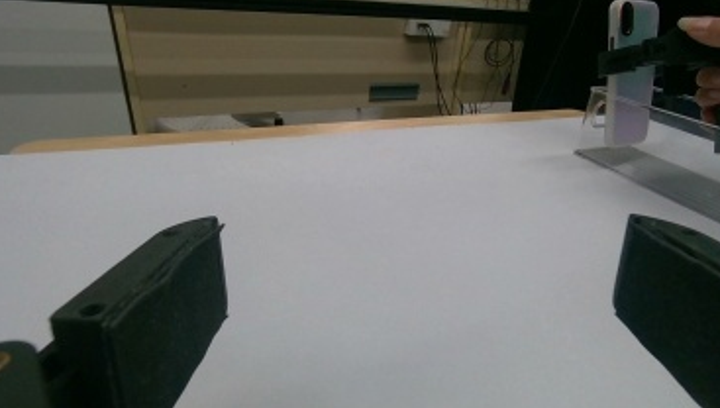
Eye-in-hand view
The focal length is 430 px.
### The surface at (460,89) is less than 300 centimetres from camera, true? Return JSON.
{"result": true}

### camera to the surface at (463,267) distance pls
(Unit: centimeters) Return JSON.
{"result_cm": 26.6}

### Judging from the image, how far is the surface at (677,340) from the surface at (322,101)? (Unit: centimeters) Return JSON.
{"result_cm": 155.9}

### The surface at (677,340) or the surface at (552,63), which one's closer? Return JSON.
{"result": "surface at (677,340)"}

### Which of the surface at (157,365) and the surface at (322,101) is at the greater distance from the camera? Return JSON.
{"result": "surface at (322,101)"}

